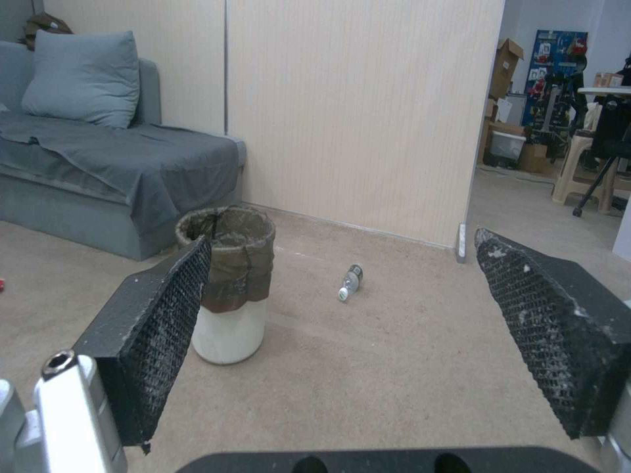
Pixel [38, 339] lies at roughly 81.2 cm from the camera.
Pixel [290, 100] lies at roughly 162.3 cm from the camera.
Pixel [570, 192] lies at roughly 254.4 cm from the camera.
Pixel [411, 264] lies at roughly 138.3 cm from the camera.
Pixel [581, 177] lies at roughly 253.4 cm from the camera.
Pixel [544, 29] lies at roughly 543.7 cm from the camera.
